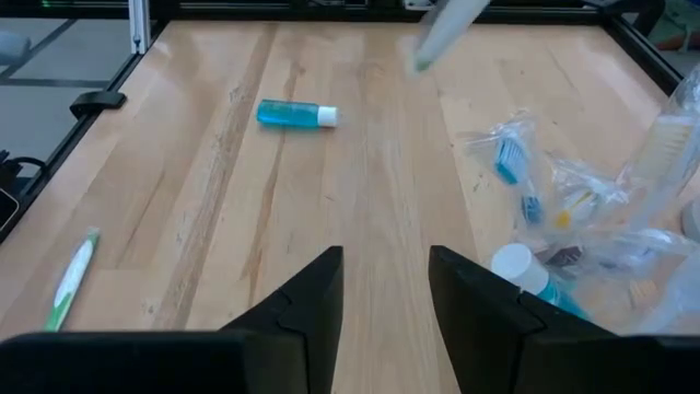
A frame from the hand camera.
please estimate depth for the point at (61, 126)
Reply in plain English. 41.1 cm.
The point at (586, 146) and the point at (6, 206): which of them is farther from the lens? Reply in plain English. The point at (586, 146), it's more distant.
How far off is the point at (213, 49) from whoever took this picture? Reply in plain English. Estimated at 52.5 cm.
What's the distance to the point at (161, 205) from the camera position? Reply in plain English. That's 33.7 cm.
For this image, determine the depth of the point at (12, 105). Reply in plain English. Roughly 43.5 cm from the viewpoint.
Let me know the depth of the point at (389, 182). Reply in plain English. 36.0 cm, roughly.
